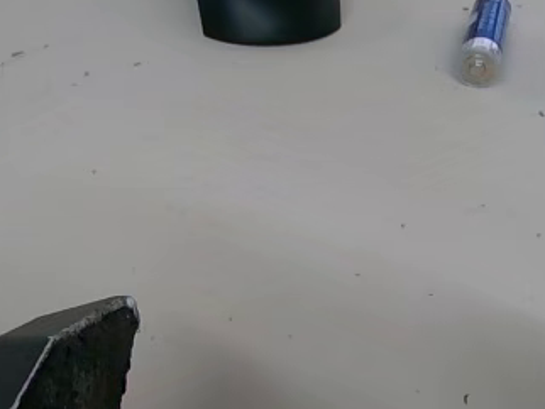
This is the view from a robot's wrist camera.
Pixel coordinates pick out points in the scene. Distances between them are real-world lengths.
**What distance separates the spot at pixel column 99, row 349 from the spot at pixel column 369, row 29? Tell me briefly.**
Best guess: 174 millimetres.

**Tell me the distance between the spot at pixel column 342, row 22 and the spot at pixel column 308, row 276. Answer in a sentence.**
It's about 124 millimetres.

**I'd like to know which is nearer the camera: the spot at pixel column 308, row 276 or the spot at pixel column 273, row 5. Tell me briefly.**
Closer: the spot at pixel column 308, row 276

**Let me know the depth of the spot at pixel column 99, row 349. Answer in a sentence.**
I'd say 84 millimetres.

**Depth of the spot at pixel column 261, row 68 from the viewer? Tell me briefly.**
Around 210 millimetres.

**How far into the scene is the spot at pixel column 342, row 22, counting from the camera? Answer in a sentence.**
The camera is 235 millimetres from the spot at pixel column 342, row 22.

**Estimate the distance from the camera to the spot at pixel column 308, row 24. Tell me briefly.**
About 226 millimetres from the camera.

